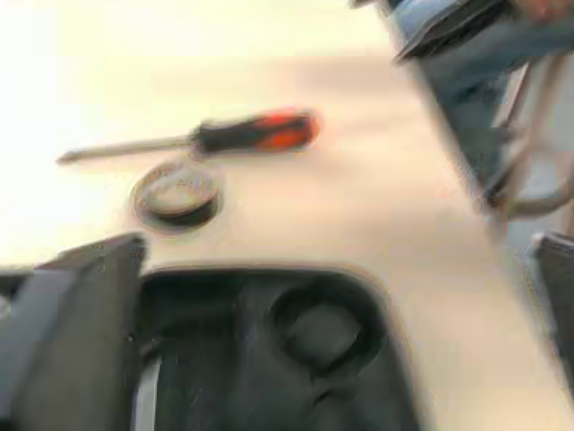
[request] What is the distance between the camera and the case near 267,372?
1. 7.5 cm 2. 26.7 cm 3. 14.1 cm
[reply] 2.
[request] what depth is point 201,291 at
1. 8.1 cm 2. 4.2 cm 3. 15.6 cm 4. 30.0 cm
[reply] 4.
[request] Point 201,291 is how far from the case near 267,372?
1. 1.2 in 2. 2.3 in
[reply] 2.
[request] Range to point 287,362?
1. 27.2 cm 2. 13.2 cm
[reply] 1.
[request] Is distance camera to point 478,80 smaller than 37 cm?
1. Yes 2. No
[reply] 2.
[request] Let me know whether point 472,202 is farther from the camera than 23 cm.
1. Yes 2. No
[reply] 1.
